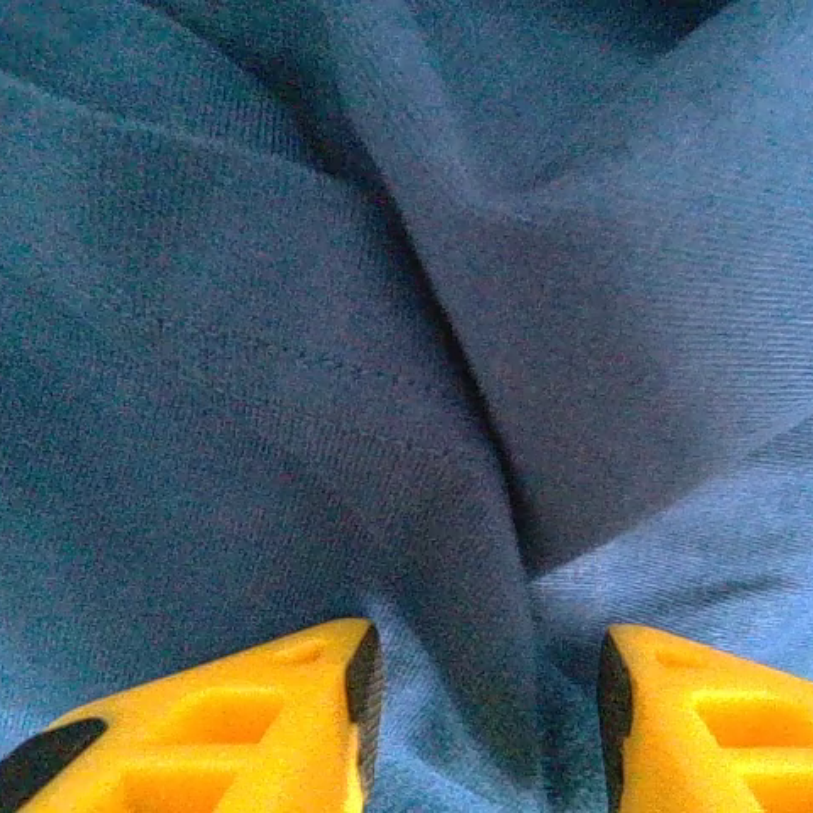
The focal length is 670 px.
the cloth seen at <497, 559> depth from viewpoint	0.092 meters
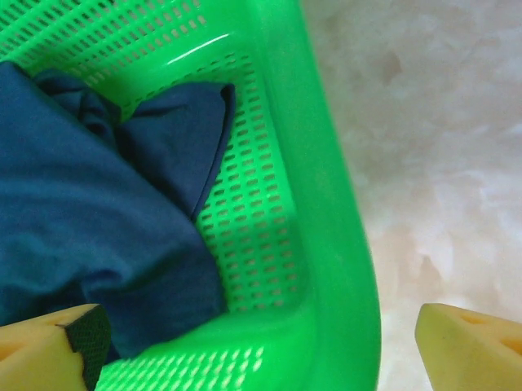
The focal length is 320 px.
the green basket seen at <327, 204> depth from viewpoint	0.083 meters
